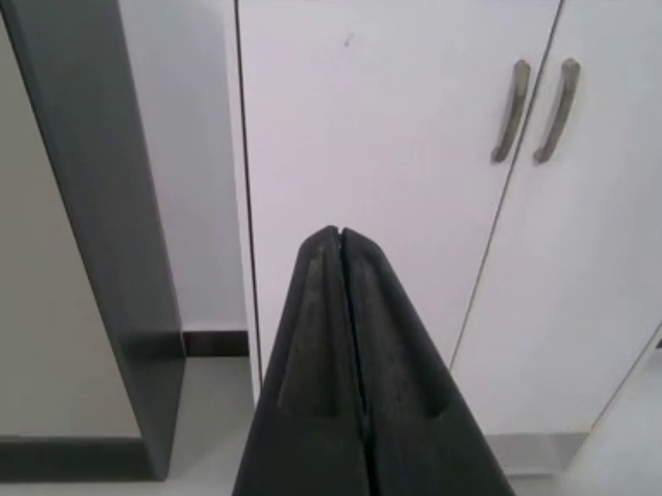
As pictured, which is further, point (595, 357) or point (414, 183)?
point (595, 357)

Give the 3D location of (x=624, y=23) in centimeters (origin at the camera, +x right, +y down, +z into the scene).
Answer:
(22.5, -17.4, 46.0)

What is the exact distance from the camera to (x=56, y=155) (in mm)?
499

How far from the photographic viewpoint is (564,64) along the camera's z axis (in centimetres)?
47.8

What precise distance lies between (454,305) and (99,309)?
40.8cm

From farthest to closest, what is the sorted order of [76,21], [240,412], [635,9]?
1. [240,412]
2. [76,21]
3. [635,9]

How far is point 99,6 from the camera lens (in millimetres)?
608

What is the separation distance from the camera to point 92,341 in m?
0.66

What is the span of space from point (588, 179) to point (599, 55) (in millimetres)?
124

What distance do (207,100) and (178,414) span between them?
56.4cm

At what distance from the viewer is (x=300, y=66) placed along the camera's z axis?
0.46 m

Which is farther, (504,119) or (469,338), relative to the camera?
(469,338)

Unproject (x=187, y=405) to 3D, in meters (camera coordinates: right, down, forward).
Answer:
(-0.267, 0.289, 1.012)

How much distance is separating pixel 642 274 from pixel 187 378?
770mm

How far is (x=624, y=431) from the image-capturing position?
40.68 inches

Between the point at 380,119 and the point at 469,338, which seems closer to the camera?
the point at 380,119

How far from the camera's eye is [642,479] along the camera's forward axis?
0.97 metres

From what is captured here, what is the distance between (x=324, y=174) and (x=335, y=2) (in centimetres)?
15.4

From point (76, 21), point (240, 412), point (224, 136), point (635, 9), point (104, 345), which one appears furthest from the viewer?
point (240, 412)

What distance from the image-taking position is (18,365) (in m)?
0.69

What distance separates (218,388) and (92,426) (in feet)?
0.96

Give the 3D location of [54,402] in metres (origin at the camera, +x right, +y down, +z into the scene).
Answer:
(-0.379, 0.210, 0.739)

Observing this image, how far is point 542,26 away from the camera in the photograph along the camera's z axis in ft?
1.51
